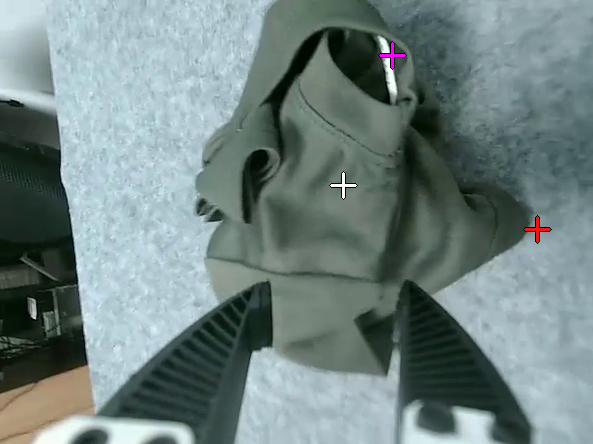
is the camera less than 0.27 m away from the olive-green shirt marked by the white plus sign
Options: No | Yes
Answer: Yes
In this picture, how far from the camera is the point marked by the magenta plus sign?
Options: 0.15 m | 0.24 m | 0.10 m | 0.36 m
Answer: 0.15 m
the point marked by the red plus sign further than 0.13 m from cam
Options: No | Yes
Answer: Yes
